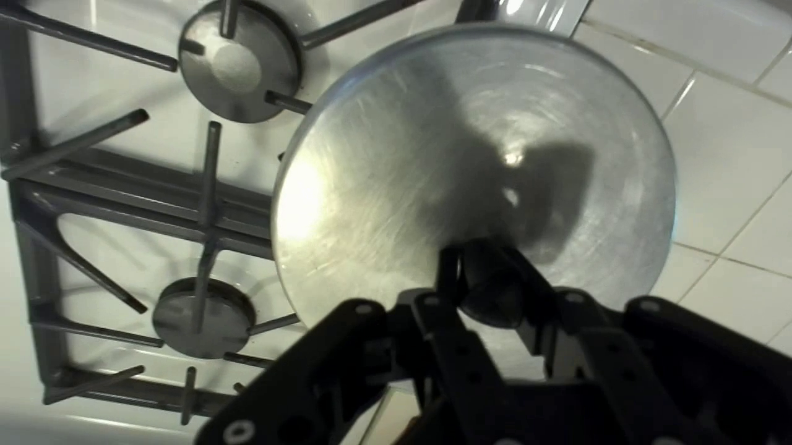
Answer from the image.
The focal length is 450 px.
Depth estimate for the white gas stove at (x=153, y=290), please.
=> 39.5 cm
